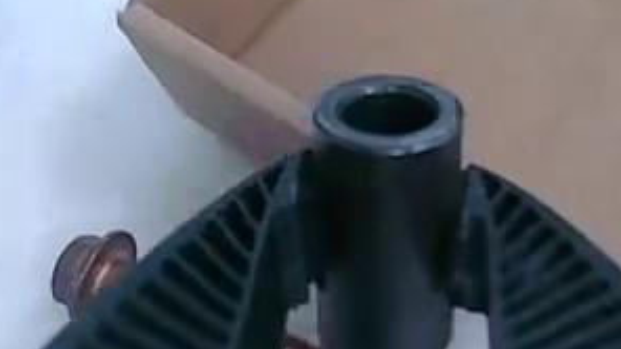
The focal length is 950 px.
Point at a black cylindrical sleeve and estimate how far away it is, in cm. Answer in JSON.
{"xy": [391, 286], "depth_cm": 12.3}
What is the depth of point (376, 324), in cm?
12.5
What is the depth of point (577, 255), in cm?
10.7
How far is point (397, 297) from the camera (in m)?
0.124
